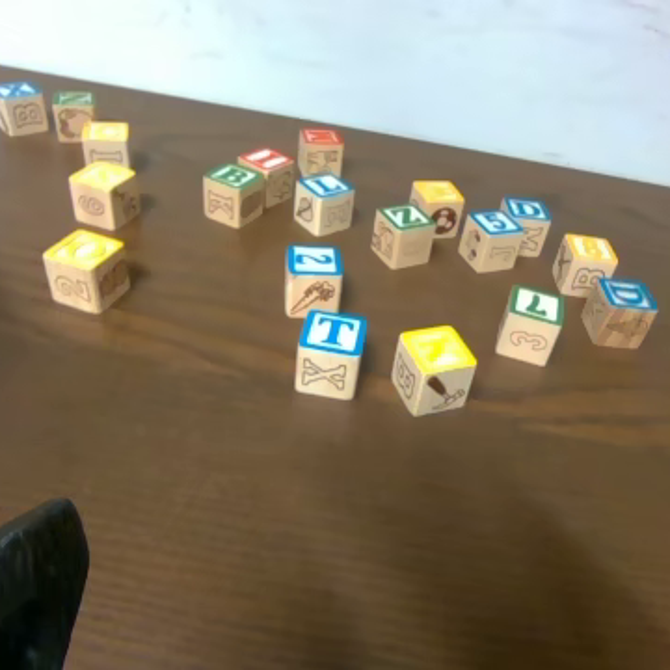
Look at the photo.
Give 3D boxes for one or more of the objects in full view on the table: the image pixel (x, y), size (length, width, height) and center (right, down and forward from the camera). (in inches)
wooden alphabet block: [330, 348]; [1.2, 1.0, 1.3]; [-0.1, 0.4, 11.7] in
wooden alphabet block: [434, 369]; [1.2, 1.2, 1.2]; [1.8, 0.8, 11.6] in

